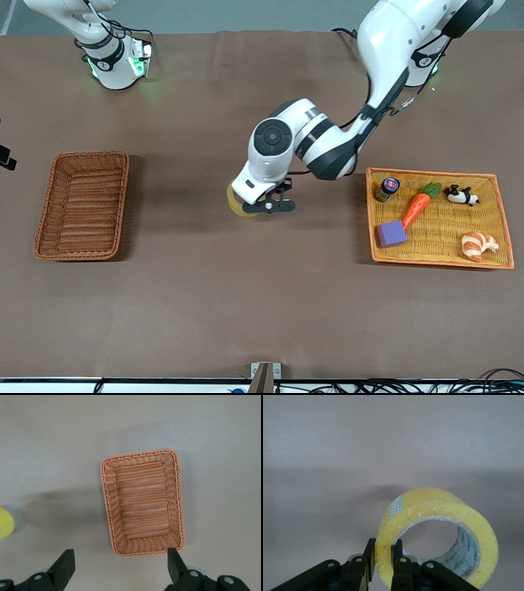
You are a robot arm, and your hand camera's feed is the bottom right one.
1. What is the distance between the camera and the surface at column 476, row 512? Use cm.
12.9 cm
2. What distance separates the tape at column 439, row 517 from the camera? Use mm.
132 mm
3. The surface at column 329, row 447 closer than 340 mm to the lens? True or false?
true
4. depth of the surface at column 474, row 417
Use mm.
248 mm
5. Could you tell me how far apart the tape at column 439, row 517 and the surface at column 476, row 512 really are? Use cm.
3.1 cm
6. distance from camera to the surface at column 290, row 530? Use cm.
27.3 cm
